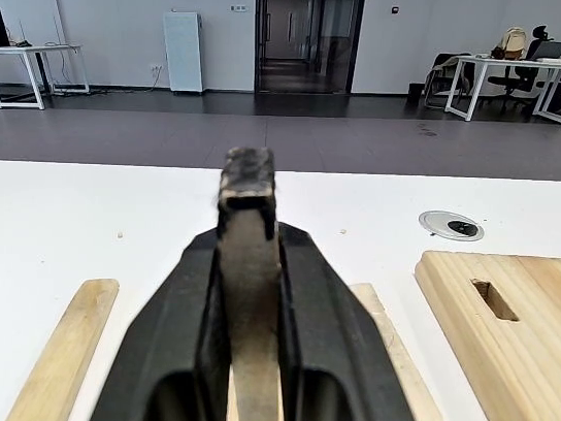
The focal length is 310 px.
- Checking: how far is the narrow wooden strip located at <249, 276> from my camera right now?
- Looking through the camera, the narrow wooden strip located at <249, 276> is about 6.7 cm away.
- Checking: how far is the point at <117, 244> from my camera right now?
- Looking through the camera, the point at <117, 244> is about 28.7 cm away.
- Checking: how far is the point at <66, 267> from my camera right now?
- Looking through the camera, the point at <66, 267> is about 25.3 cm away.
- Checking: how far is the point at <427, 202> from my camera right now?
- Looking through the camera, the point at <427, 202> is about 40.1 cm away.
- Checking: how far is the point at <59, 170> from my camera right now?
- Looking through the camera, the point at <59, 170> is about 42.8 cm away.
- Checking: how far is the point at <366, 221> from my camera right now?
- Looking through the camera, the point at <366, 221> is about 35.1 cm away.
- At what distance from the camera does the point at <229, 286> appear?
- Looking through the camera, the point at <229, 286> is about 6.8 cm away.
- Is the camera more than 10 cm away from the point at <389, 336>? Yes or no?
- Yes.
